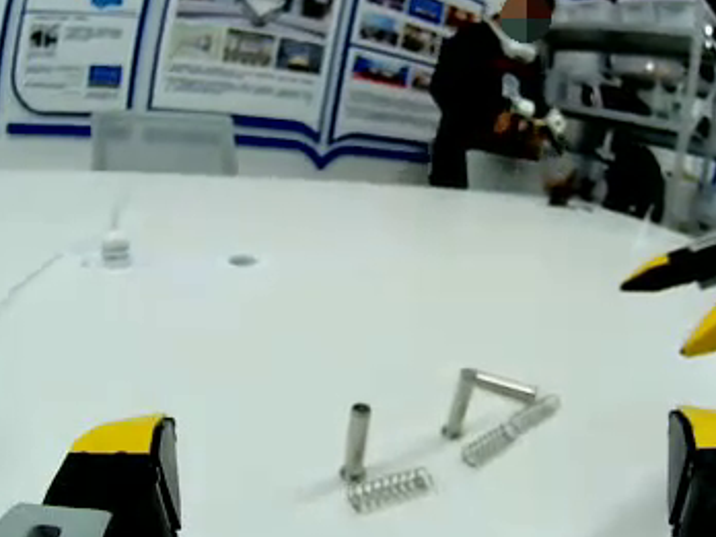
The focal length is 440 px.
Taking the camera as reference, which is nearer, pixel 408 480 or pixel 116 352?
pixel 408 480

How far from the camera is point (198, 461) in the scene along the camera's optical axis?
245mm

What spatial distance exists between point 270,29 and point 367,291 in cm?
195.6

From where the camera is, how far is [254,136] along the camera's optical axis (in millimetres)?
2186

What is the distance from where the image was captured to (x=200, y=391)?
31.1cm

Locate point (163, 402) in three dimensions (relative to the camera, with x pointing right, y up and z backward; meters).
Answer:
(-0.144, -0.101, -0.289)

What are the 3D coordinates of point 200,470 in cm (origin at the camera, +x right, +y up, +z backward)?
(-10.0, -12.7, -23.9)

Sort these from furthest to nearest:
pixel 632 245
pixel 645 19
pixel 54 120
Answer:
1. pixel 645 19
2. pixel 54 120
3. pixel 632 245

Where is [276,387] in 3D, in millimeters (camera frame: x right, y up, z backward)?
(-66, -95, -334)

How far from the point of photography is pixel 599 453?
28.2 centimetres

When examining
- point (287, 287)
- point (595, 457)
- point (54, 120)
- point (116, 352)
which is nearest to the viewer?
point (595, 457)

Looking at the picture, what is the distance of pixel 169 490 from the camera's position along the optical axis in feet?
0.288

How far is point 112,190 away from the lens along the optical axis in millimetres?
781

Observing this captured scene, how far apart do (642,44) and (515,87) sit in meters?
1.470

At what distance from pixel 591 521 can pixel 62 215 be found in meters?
0.775

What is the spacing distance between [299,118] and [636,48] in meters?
2.186

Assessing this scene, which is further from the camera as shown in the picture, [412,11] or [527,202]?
[412,11]

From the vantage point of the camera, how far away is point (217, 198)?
846 millimetres

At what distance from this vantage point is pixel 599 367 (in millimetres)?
411

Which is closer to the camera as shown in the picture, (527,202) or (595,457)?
(595,457)

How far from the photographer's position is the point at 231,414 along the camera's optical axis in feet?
0.969

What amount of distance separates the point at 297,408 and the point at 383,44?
2.422 meters

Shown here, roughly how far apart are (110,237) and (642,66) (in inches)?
151.57
